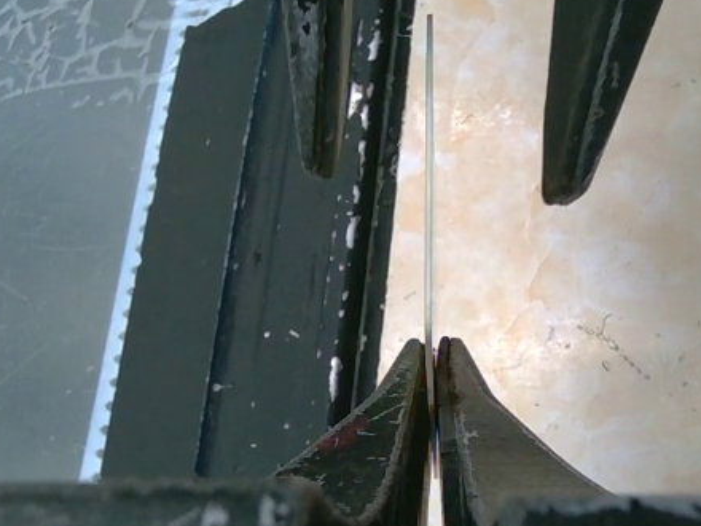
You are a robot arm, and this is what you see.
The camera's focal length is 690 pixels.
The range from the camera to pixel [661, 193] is 24.9 cm.
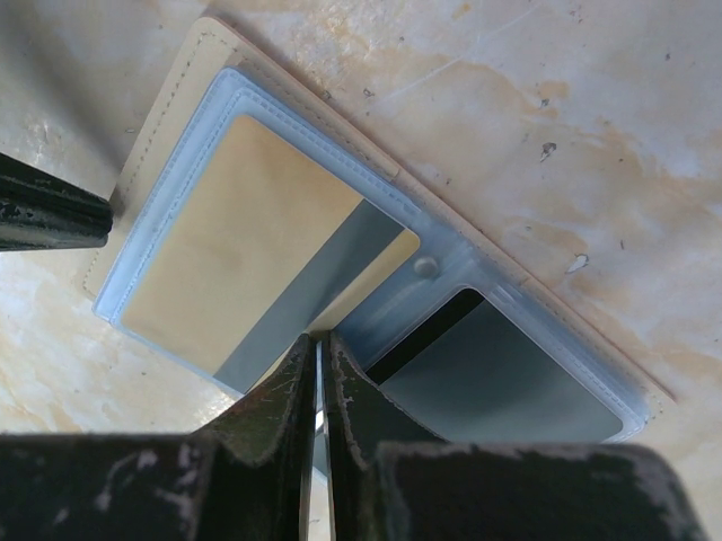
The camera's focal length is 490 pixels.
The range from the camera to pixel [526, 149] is 11.4 cm.
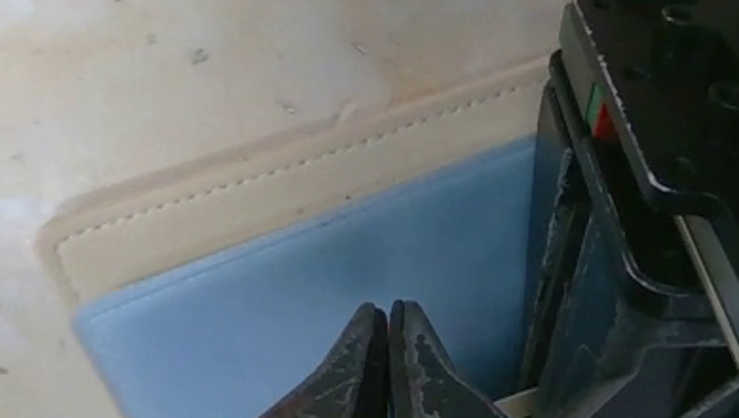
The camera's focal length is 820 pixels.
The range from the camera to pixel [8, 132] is 14.9 cm.
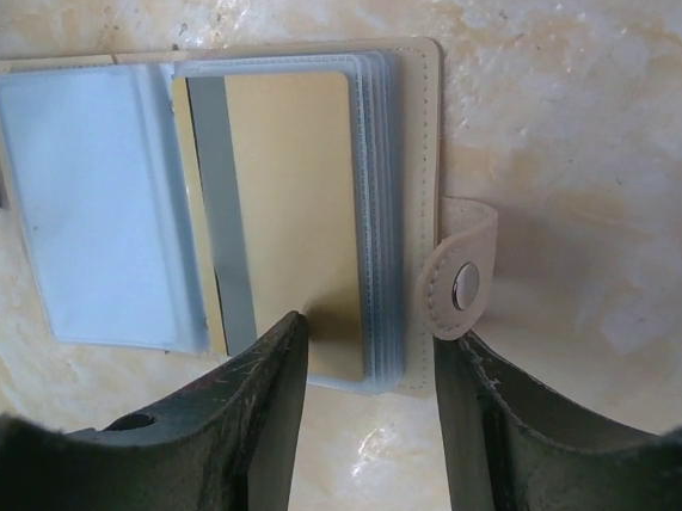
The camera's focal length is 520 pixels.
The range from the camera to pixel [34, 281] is 21.9 cm.
